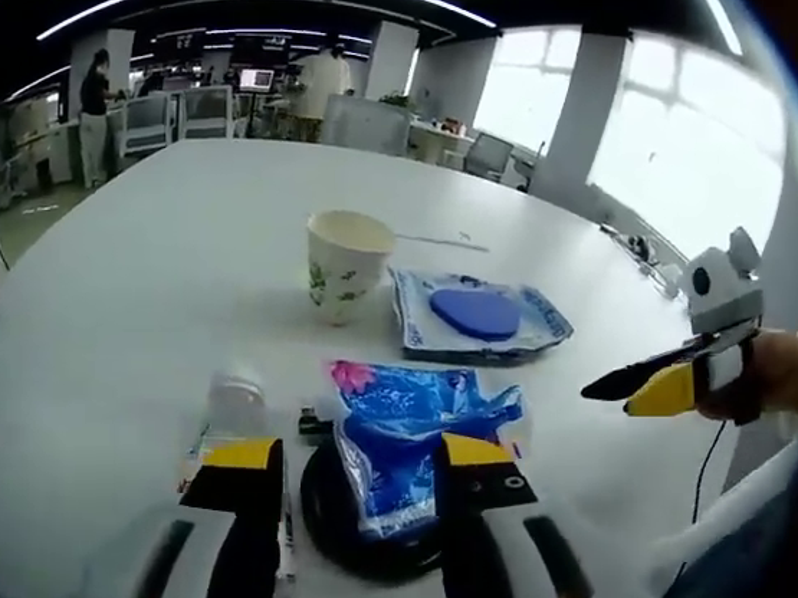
the paper cup, width
Give it in millimeters. A rough figure will do.

around 58 mm

The paper cup length? Give it in millimeters. A rough figure will do.

around 93 mm

Identify whichever of the blue disc and the paper cup lies farther from the camera.

the blue disc

